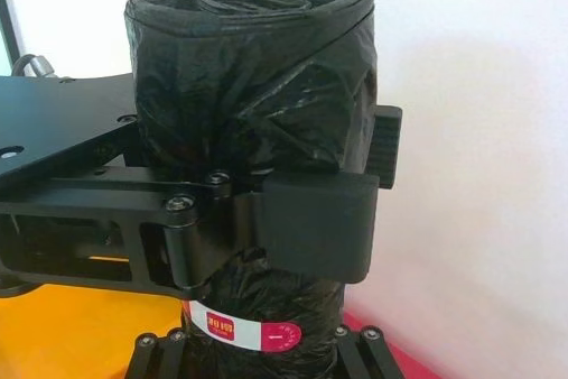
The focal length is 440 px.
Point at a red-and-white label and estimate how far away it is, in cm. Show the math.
Position in the image: (244, 334)
Edges: (191, 318), (298, 342)
Size in pixels = sqrt((298 - 191)^2 + (342 - 318)^2) = 110 px
Real size ≈ 3.0 cm
Depth = focal length * real size / size in pixels = 440 * 3.0 / 110 = 12.0 cm
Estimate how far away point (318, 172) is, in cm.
8.6
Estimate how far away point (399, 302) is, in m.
0.279
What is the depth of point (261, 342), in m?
0.111
